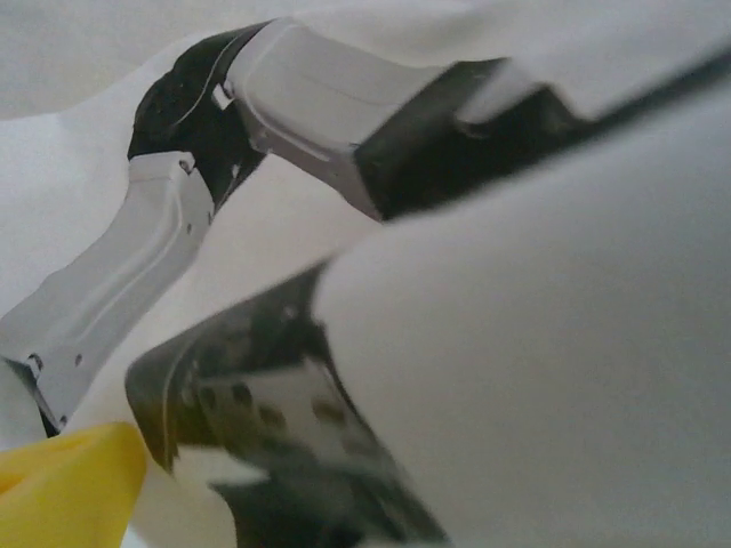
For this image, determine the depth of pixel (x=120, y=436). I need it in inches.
Somewhere near 3.4 inches.
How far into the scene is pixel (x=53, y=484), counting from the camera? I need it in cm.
Depth: 6.8 centimeters.
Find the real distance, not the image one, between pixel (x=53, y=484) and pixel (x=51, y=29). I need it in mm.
Best guess: 272 millimeters.
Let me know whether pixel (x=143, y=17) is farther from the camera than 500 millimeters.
no
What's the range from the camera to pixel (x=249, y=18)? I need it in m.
That's 0.299 meters.
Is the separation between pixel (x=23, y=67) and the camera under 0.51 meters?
yes
